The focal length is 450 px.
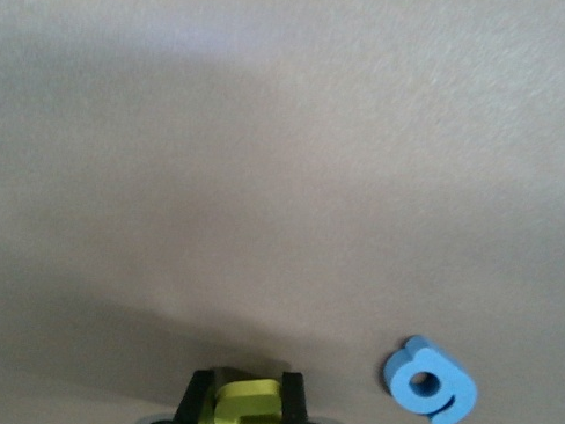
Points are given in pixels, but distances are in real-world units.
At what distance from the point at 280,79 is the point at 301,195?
35 millimetres

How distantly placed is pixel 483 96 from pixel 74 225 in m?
0.131

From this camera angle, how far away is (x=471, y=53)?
132 millimetres

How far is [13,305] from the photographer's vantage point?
0.484ft

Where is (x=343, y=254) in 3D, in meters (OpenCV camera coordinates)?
(0.020, 0.014, 0.146)

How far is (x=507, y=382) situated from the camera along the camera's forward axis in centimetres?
16.0

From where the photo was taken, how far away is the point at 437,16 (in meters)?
0.129

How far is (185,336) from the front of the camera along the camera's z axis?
15.2 centimetres

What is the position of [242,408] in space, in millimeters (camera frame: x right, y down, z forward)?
(-13, 65, 144)

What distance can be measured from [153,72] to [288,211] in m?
0.057

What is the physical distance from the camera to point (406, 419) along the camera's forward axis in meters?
0.163

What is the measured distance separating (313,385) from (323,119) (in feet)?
0.303

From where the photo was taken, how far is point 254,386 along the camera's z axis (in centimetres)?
14.6

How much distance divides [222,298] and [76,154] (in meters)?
0.064

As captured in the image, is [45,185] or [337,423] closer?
[45,185]

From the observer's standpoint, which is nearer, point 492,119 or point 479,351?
point 492,119

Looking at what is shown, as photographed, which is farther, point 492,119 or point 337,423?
point 337,423

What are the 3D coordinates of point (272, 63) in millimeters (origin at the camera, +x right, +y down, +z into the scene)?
(-3, -42, 131)

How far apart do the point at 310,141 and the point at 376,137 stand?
0.065 feet

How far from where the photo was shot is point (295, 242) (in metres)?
0.144

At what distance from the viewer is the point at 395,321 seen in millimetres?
152
